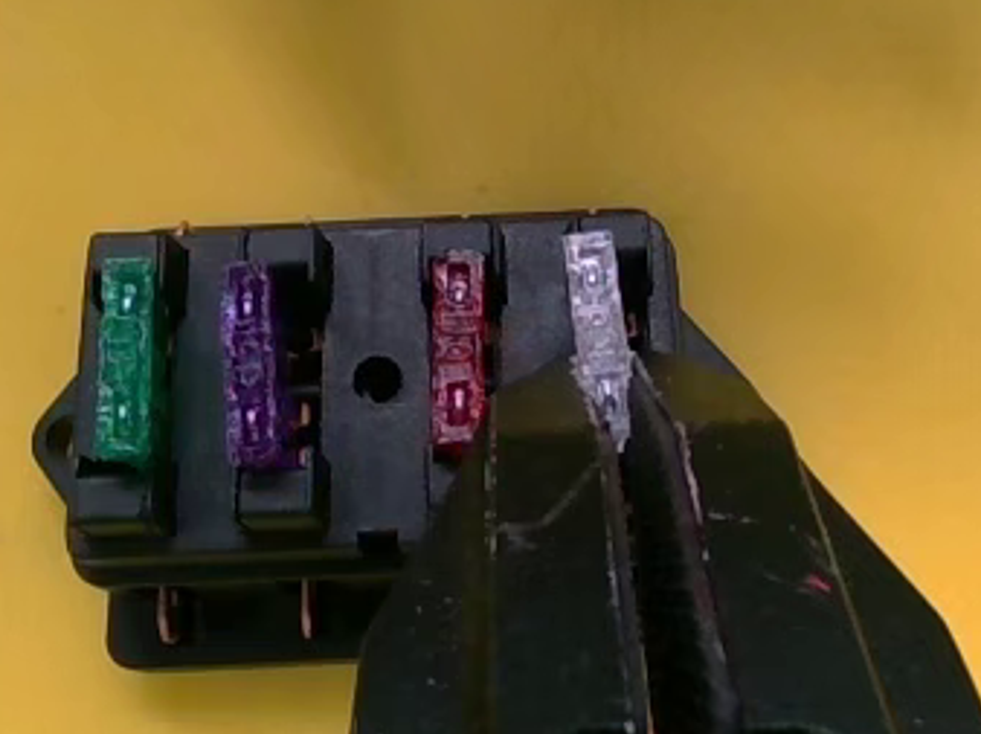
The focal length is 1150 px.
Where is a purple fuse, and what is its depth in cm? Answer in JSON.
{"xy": [251, 369], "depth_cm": 12.2}
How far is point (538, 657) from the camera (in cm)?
6.2
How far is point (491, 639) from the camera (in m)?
0.064
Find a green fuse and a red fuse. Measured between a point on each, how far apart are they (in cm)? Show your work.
Green fuse: at (123, 369), depth ~ 12.1 cm
Red fuse: at (454, 317), depth ~ 12.4 cm
Difference across the image ~ 3.5 cm
Depth difference = 12.4 - 12.1 = 0.3 cm
Straight-line distance = sqrt(difference across the image**2 + depth difference**2) = sqrt(3.5**2 + 0.3**2) = 3.5 cm
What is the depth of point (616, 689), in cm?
6.1
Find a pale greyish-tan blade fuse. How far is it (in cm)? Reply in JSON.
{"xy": [596, 297], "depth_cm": 10.8}
